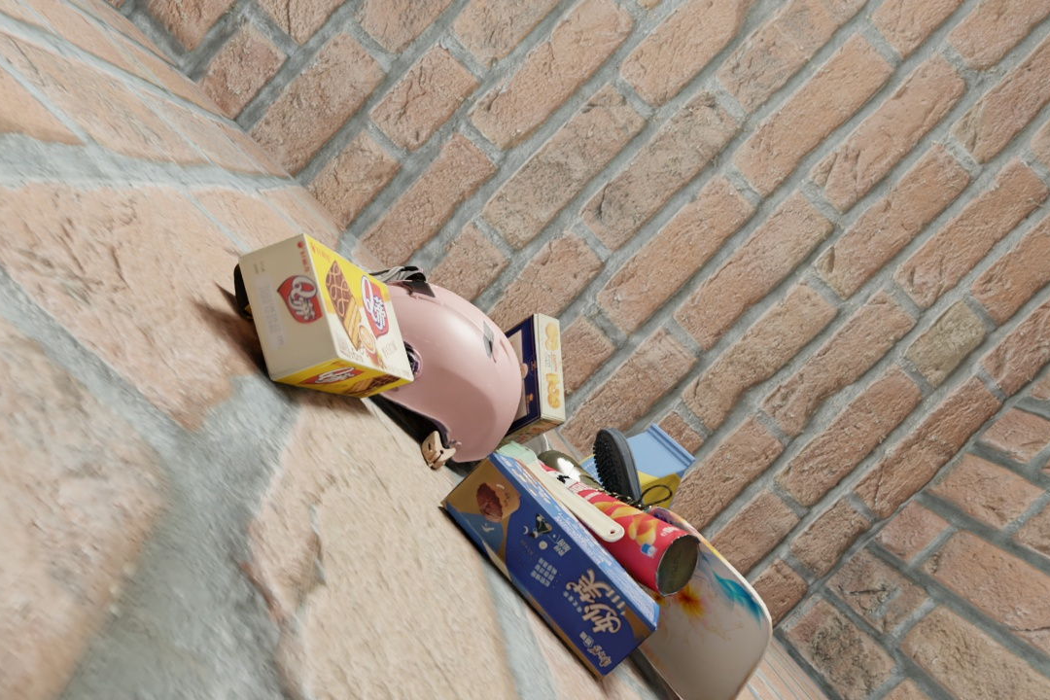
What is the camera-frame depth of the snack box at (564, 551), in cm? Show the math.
Edges: (470, 472), (636, 648)
Real span across the line of sight ~ 22.7 cm
Span in the image = sqrt((636 - 470)**2 + (648 - 472)**2) = 242 px
Focal length ~ 890 px
Distance = focal length * real span / span in the image = 890 * 22.7 / 242 = 83.5 cm
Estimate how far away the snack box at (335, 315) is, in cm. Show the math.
Edges: (301, 234), (355, 397)
Real span across the line of sight ~ 15.5 cm
Span in the image = sqrt((355 - 301)**2 + (397 - 234)**2) = 172 px
Distance = focal length * real span / span in the image = 890 * 15.5 / 172 = 80.2 cm
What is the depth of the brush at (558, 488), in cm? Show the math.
Edges: (506, 445), (619, 539)
Real span across the line of sight ~ 16.1 cm
Span in the image = sqrt((619 - 506)**2 + (539 - 445)**2) = 147 px
Distance = focal length * real span / span in the image = 890 * 16.1 / 147 = 97.5 cm
